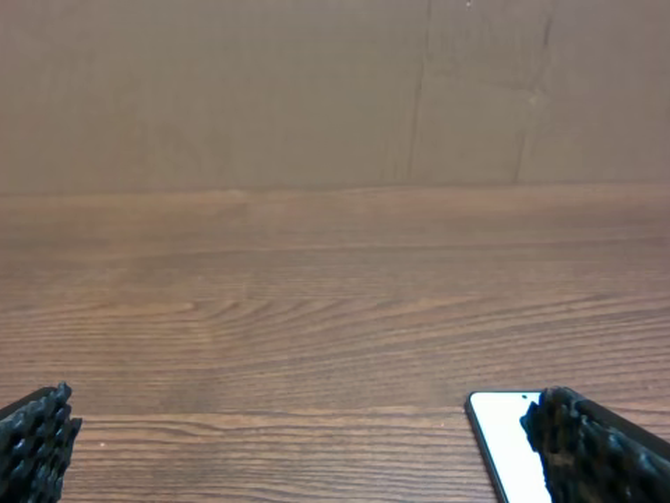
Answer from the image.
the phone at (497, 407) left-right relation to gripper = Right.
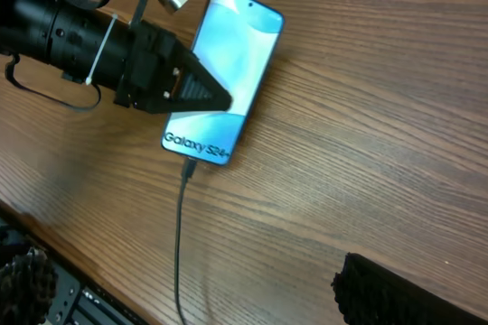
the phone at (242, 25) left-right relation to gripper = Right.
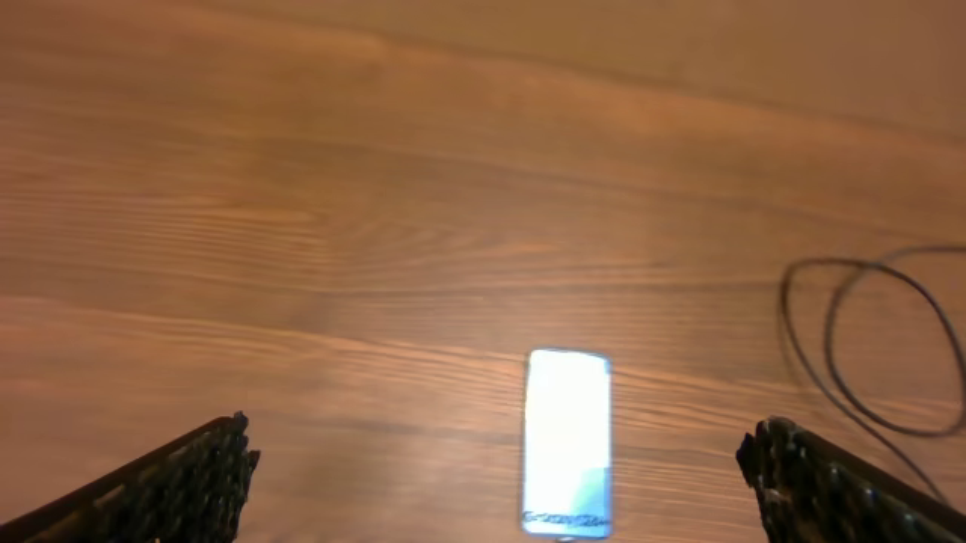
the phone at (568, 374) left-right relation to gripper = Right.
